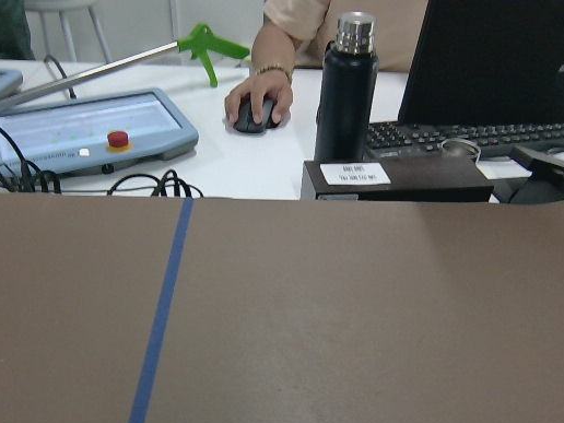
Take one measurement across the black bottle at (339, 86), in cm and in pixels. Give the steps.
Physical size ≈ 6.5 cm
Endpoints: (322, 84), (373, 90)
Apparent size = sqrt((373 - 322)^2 + (90 - 84)^2) = 51 px
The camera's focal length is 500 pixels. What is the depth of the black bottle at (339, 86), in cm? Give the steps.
Depth = focal length * physical size / apparent size = 500 * 6.5 / 51 = 63.7 cm
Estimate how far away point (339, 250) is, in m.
0.46
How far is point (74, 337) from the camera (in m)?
0.36
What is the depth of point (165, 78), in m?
1.04
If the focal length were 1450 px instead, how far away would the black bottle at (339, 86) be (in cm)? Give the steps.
Depth = focal length * physical size / apparent size = 1450 * 6.5 / 51 = 184.8 cm
